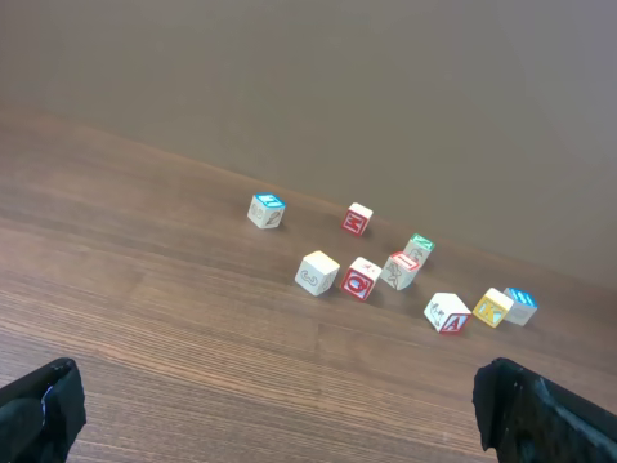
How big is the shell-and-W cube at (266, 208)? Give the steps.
Real size ≈ 4.4 cm
Endpoints: (261, 228), (271, 193)
Size in the image = √((271 − 261)² + (228 − 193)²) = 36 px
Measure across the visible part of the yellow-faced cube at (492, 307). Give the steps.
Real size ≈ 4.1 cm
Endpoints: (483, 321), (503, 293)
Size in the image = √((503 − 483)² + (321 − 293)²) = 34 px
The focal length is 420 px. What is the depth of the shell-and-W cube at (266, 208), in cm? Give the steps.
Depth = focal length × real size ÷ size in the image = 420 × 4.4 ÷ 36 = 51.3 cm
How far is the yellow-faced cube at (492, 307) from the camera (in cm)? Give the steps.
Depth = focal length × real size ÷ size in the image = 420 × 4.1 ÷ 34 = 50.6 cm
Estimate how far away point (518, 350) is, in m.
0.46
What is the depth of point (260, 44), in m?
0.54
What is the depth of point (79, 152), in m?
0.52
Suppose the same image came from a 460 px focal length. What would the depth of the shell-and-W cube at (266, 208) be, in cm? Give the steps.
Depth = focal length × real size ÷ size in the image = 460 × 4.4 ÷ 36 = 56.2 cm
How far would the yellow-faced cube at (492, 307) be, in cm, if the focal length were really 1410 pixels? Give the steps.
Depth = focal length × real size ÷ size in the image = 1410 × 4.1 ÷ 34 = 170.0 cm
